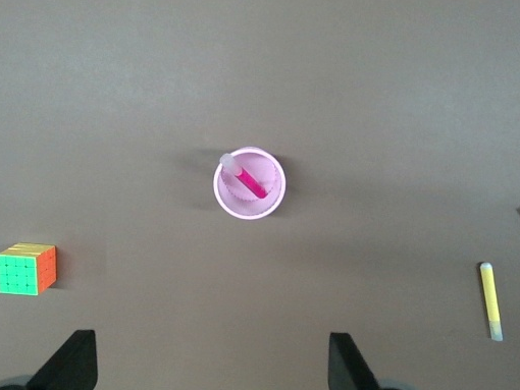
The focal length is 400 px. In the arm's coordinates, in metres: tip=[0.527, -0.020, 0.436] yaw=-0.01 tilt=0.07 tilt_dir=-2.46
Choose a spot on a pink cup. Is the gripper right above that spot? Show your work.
Pink cup: at (238, 195)
Spot straight below the gripper: (243, 220)
Offset right in the picture ~ -0.010 m
Offset up in the picture ~ 0.024 m
Picture right, in the arm's axes = (cos(yaw), sin(yaw)) = (cos(-0.01), sin(-0.01)) = (1.000, -0.010)
Picture up, in the arm's axes = (-sin(yaw), cos(yaw)) = (0.010, 1.000)
Move = offset right * picture right + offset up * picture up = -0.010 * (1.000, -0.010) + 0.024 * (0.010, 1.000) = (-0.010, 0.024) m
Goal = tip + move = (0.527, -0.020) + (-0.010, 0.024) = (0.517, 0.004) m
Length of the move = sqrt((-0.010)**2 + 0.024**2) = 0.026 m
Lined up (within 0.02 m)? 0.026 >= 0.02, so no
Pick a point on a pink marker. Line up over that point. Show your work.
Pink marker: at (228, 162)
Spot straight below the gripper: (243, 220)
Offset right in the picture ~ -0.016 m
Offset up in the picture ~ 0.074 m
Picture right, in the arm's axes = (cos(yaw), sin(yaw)) = (cos(-0.01), sin(-0.01)) = (1.000, -0.010)
Picture up, in the arm's axes = (-sin(yaw), cos(yaw)) = (0.010, 1.000)
Move = offset right * picture right + offset up * picture up = -0.016 * (1.000, -0.010) + 0.074 * (0.010, 1.000) = (-0.015, 0.074) m
Goal = tip + move = (0.527, -0.020) + (-0.015, 0.074) = (0.512, 0.054) m
Length of the move = sqrt((-0.015)**2 + 0.074**2) = 0.076 m
Lined up already (within 0.02 m)? 0.076 >= 0.02, so no
